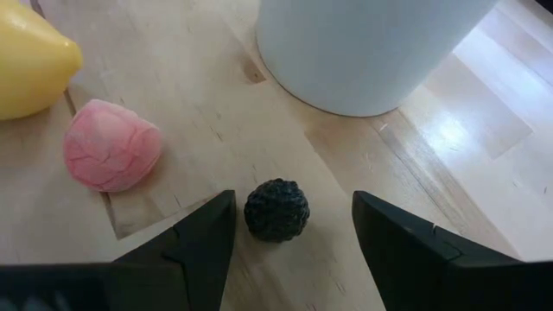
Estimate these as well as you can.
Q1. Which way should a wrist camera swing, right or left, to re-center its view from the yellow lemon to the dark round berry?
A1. Right.

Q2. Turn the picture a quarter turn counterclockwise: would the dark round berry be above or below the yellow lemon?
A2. Above.

